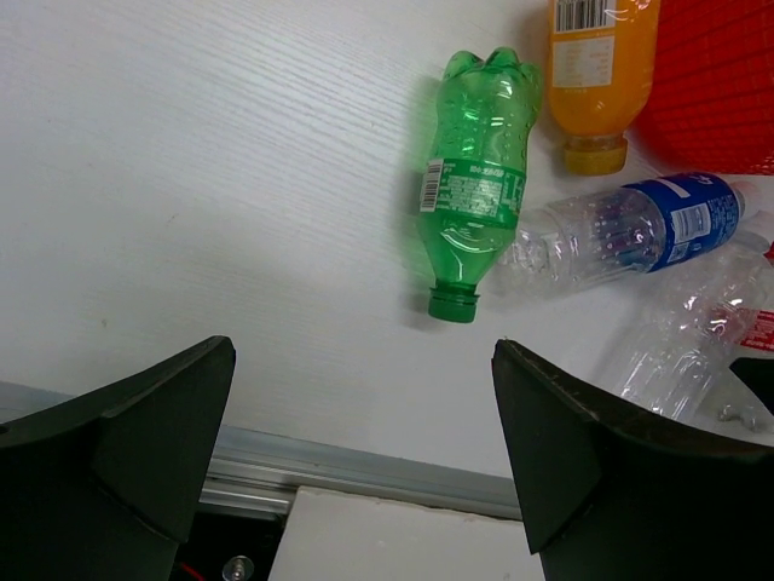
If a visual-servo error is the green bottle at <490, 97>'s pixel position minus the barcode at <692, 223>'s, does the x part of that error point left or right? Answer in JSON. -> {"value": "left"}
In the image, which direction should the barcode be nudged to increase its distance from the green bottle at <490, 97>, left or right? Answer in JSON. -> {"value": "right"}
